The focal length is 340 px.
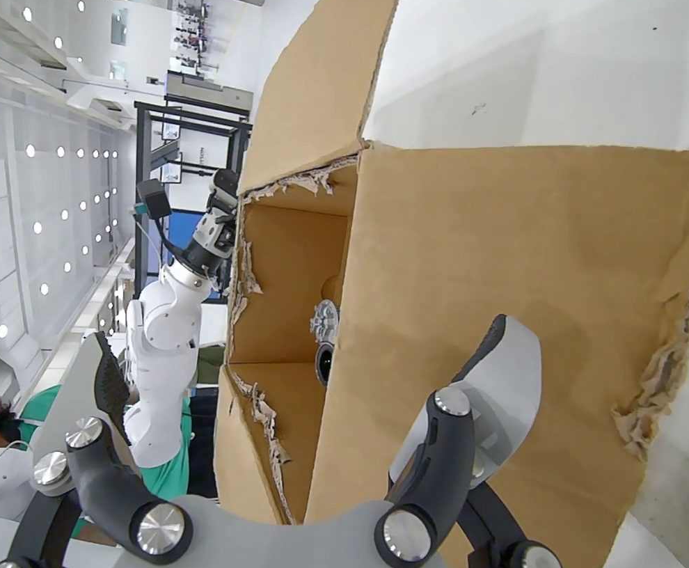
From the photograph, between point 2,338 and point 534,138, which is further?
point 2,338

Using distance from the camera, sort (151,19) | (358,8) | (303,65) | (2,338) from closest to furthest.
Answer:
(358,8) → (303,65) → (2,338) → (151,19)

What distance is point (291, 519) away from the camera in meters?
0.222

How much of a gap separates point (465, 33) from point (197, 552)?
15.73 inches

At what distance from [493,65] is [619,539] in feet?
1.097

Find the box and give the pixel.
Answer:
(494, 261)

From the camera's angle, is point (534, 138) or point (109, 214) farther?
point (109, 214)

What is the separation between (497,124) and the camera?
0.282 meters

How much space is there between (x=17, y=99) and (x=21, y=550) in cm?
600.5

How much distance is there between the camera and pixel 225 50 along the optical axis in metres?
4.564

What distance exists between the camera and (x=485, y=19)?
29.5 centimetres

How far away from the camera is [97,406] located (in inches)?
3.10

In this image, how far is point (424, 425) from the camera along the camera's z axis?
83 millimetres

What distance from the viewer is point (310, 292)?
0.438 m

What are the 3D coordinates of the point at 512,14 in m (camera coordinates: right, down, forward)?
(0.129, -0.207, 0.272)

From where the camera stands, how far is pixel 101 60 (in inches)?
175.85

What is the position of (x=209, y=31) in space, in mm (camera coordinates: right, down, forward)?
(-1851, -3442, 4407)

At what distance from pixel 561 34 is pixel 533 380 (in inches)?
10.22
